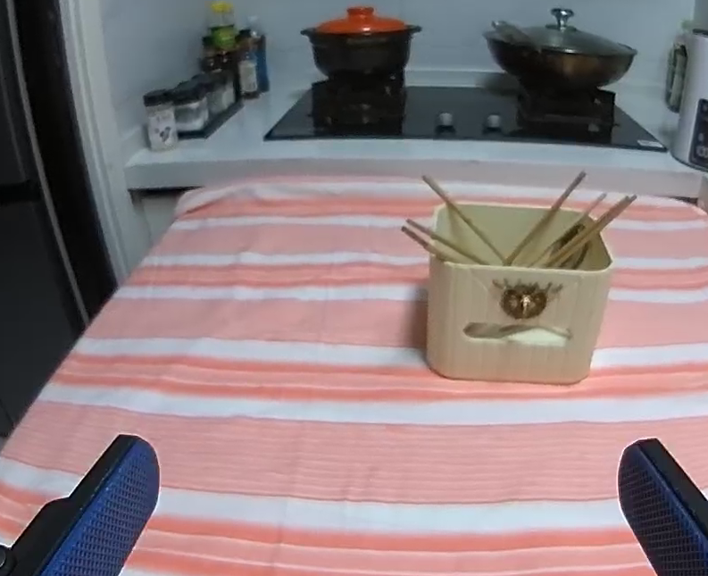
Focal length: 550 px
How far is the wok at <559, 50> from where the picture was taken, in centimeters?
That's 82.3 cm.
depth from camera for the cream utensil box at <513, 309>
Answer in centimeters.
It's 42.2 cm away.
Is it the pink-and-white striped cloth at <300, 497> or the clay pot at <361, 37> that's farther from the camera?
It's the clay pot.
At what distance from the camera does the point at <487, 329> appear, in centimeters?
The point at <487, 329> sits about 43.7 cm away.
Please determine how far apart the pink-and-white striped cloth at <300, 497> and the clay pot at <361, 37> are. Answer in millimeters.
It comes to 803 mm.
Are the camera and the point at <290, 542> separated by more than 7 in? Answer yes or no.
Yes
